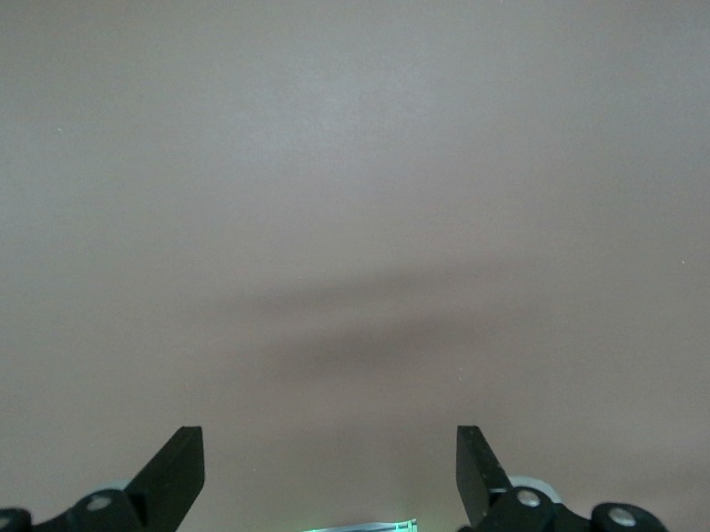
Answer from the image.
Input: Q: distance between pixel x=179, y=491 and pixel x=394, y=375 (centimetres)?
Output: 50.4 cm
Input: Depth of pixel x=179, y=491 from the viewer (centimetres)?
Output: 13.0 cm
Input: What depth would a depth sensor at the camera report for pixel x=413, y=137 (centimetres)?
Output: 54.6 cm
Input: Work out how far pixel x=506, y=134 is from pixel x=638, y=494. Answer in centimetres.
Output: 59.5 cm
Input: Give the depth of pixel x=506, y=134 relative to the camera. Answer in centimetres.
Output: 54.7 cm
